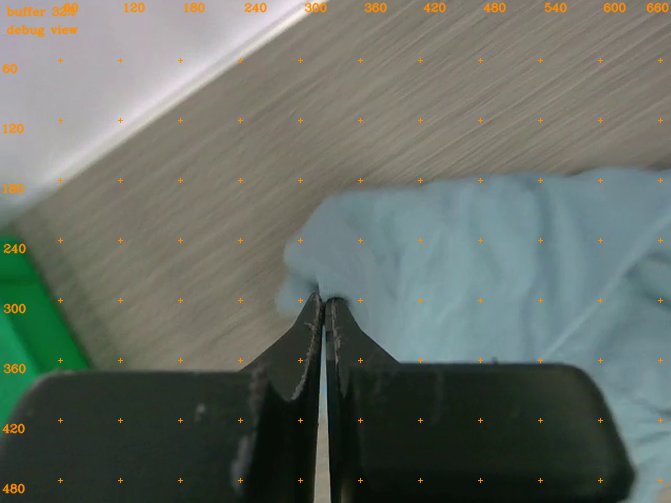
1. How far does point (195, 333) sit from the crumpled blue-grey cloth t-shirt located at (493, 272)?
0.240 metres
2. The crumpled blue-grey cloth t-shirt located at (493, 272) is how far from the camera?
0.300 metres
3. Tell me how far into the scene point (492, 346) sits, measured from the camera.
0.300 metres
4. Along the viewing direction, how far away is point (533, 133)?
0.296 metres
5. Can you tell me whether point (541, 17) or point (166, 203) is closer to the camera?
point (541, 17)
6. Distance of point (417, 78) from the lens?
0.310 metres
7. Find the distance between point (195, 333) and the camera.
0.339 metres
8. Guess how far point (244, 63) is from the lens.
0.334 metres
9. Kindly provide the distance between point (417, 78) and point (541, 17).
0.097 metres
